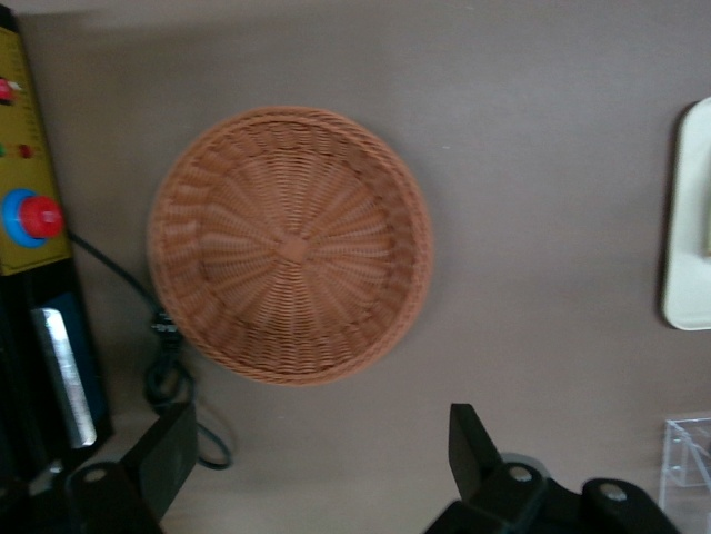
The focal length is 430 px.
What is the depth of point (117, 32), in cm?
44.9
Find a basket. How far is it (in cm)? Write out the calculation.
Location: (290, 234)
Endpoints: (149, 245), (431, 245)
Apparent size = 431 - 149 = 282 px
Physical size ≈ 29.3 cm
Distance from the camera = focal length × physical size / apparent size = 430 × 29.3 / 282 = 44.7 cm
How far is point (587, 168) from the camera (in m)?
0.482
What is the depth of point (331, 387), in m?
0.541
